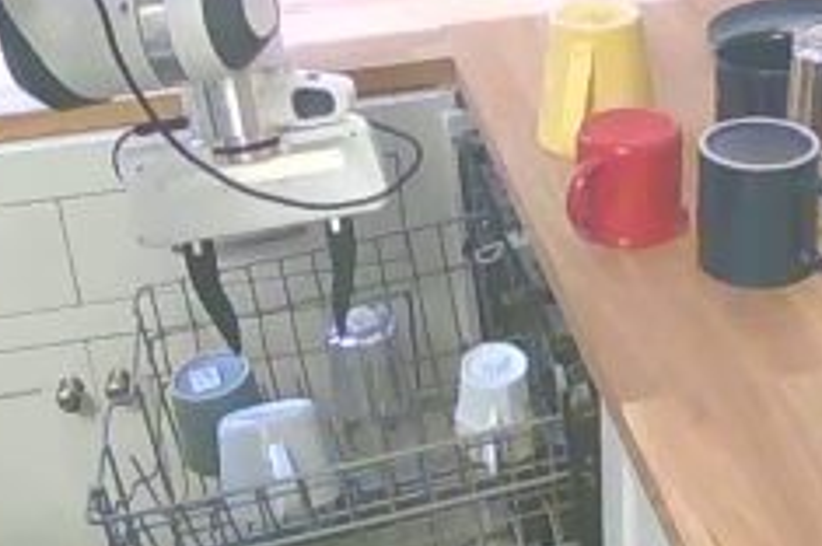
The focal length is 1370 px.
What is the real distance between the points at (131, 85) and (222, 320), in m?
0.23
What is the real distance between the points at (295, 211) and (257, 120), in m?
0.08
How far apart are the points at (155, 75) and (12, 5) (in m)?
0.10
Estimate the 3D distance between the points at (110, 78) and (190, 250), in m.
0.19
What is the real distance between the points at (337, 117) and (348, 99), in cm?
1.5
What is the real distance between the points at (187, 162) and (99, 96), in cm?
11.3
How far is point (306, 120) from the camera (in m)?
1.03
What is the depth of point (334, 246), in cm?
106.8
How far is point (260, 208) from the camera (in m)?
1.05
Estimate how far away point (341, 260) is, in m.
1.07
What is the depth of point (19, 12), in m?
0.90
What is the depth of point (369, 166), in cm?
104.7
